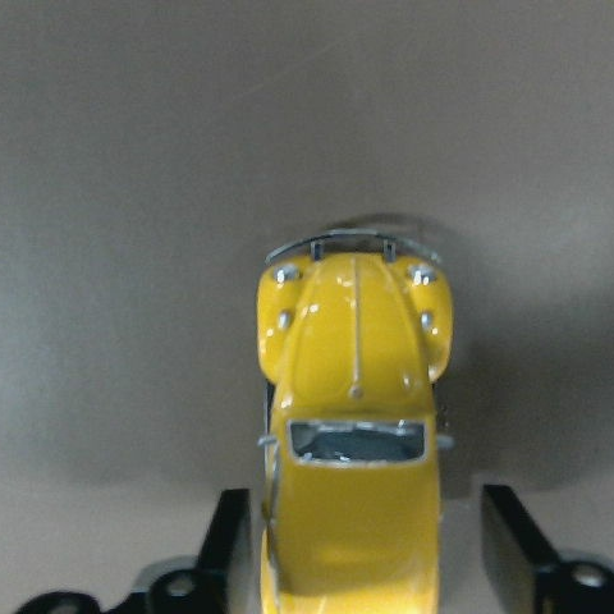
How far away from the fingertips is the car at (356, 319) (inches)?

2.4 inches

